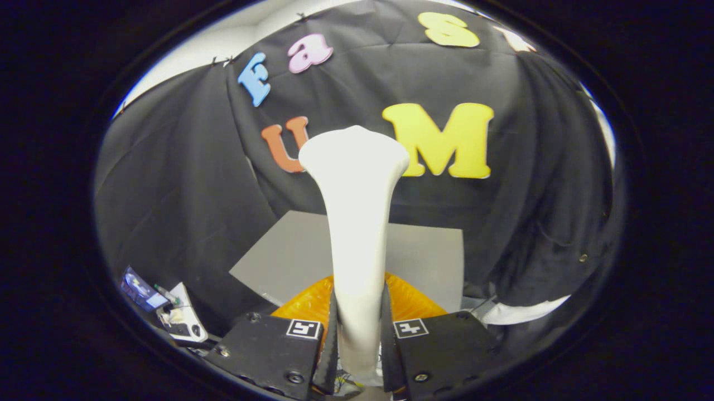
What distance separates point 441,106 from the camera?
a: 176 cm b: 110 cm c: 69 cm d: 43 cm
d: 43 cm
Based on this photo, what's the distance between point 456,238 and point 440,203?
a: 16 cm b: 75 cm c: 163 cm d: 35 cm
d: 35 cm
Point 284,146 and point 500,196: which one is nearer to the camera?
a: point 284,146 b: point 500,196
b: point 500,196
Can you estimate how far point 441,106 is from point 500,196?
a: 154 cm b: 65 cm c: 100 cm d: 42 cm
d: 42 cm
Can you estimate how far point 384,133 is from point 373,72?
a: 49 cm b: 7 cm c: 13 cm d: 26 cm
d: 26 cm
